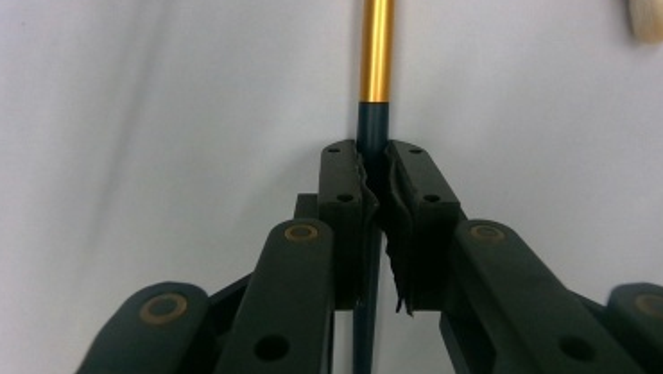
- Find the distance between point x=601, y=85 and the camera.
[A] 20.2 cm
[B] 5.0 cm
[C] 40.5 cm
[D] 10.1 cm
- D
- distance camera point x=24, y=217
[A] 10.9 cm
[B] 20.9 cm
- A
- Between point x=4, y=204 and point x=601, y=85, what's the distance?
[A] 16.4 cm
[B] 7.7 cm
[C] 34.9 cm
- A
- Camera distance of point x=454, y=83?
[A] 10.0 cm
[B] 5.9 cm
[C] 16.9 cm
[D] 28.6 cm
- A
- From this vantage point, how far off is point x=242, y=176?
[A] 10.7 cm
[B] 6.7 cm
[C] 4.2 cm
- A
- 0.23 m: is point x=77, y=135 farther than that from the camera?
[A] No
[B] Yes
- A
